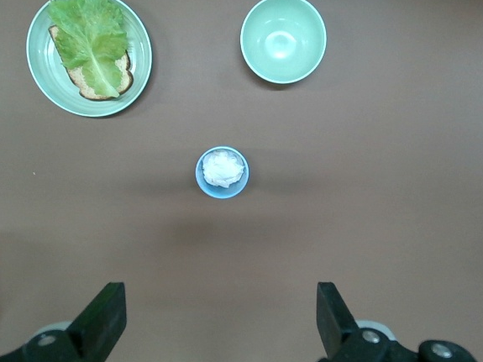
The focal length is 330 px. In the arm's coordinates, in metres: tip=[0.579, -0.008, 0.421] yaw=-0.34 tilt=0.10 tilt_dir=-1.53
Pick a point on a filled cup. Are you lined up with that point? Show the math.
Filled cup: pixel (222, 170)
Spot straight below the gripper: (228, 165)
Gap right in the image ≈ -0.011 m
Gap up in the image ≈ -0.009 m
Image right, in the arm's axes = (cos(yaw), sin(yaw)) = (cos(-0.34), sin(-0.34)) = (0.943, -0.333)
Image up, in the arm's axes = (-sin(yaw), cos(yaw)) = (0.333, 0.943)
Move = gap right * image right + gap up * image up = -0.011 * (0.943, -0.333) + (-0.009) * (0.333, 0.943) = (-0.013, -0.005) m
Goal = tip + move = (0.579, -0.008) + (-0.013, -0.005) = (0.566, -0.013) m
Length of the move = sqrt((-0.013)^2 + (-0.005)^2) = 0.014 m
Lined up (within 0.02 m)? 0.014 < 0.02, so yes
